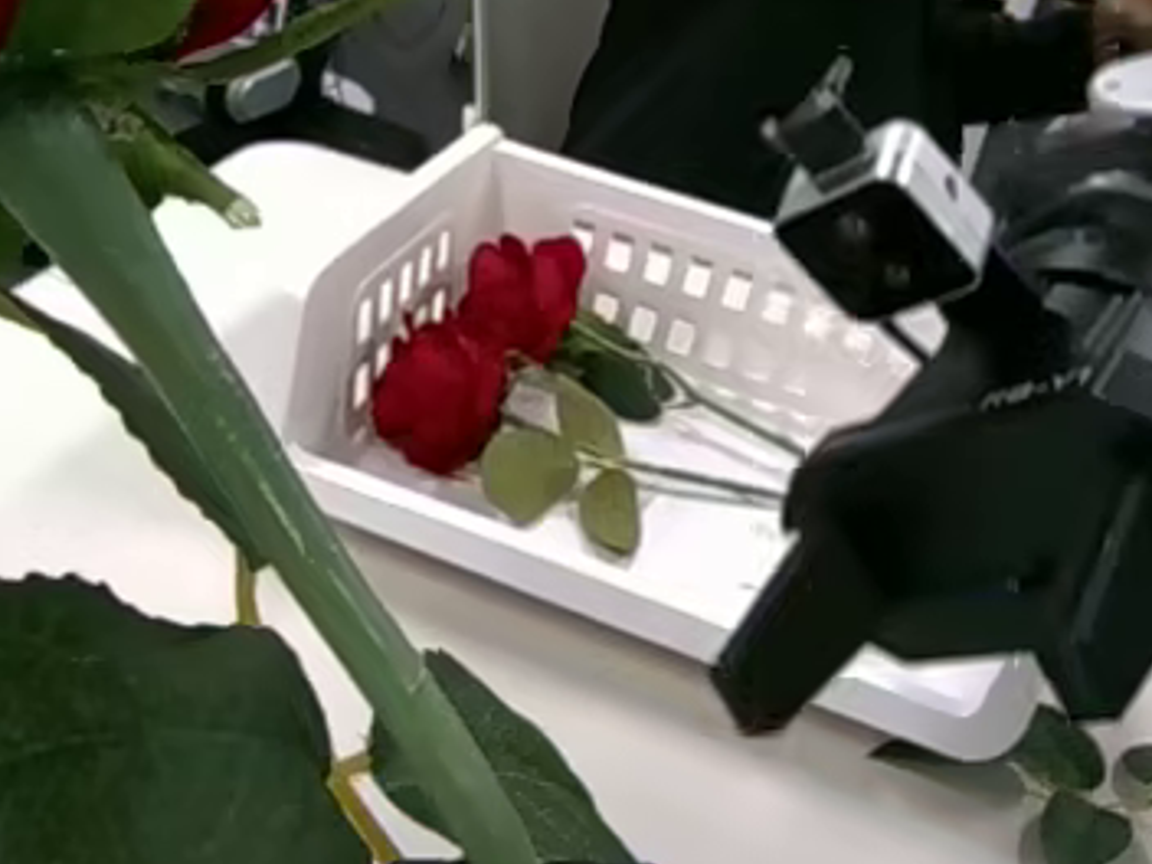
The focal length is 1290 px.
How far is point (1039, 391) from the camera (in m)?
0.302
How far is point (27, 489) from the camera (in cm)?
59.7
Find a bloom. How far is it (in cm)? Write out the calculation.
Position in the image: (512, 299)
Endpoints: (469, 278), (574, 304)
Size in pixels = √((574 - 469)² + (304 - 278)²) = 108 px
Actual size ≈ 6.1 cm
Depth = focal length × actual size / size in pixels = 1290 × 6.1 / 108 = 72.9 cm
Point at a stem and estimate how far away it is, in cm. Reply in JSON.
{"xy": [116, 263], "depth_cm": 8.3}
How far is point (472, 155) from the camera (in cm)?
74.7
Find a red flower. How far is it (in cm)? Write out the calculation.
Position in the image: (443, 400)
Endpoints: (400, 450), (479, 341)
Size in pixels = √((479 - 400)² + (450 - 341)²) = 135 px
Actual size ≈ 6.7 cm
Depth = focal length × actual size / size in pixels = 1290 × 6.7 / 135 = 64.0 cm
